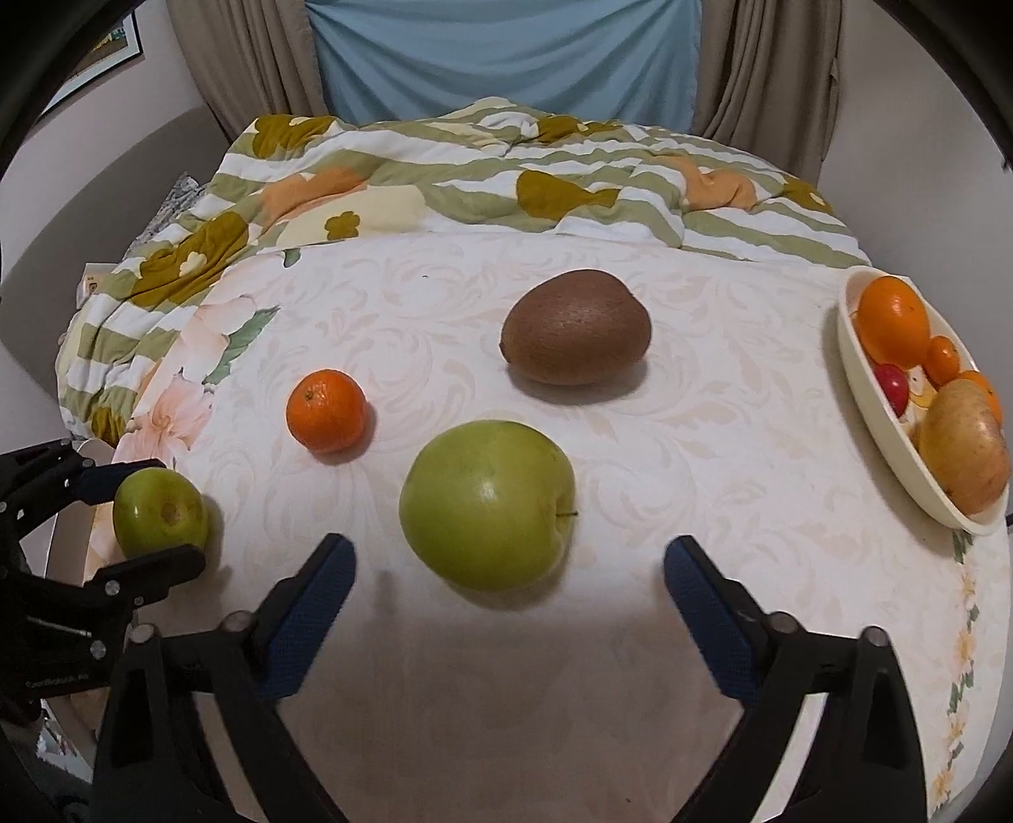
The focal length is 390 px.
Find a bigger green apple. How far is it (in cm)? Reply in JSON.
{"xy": [487, 513], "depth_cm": 9.9}
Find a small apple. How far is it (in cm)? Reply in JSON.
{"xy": [177, 513], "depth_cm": 12.1}
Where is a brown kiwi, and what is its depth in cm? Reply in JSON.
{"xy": [578, 326], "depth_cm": 14.3}
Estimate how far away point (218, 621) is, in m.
0.124
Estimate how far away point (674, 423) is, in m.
0.157
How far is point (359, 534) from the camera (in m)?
0.143
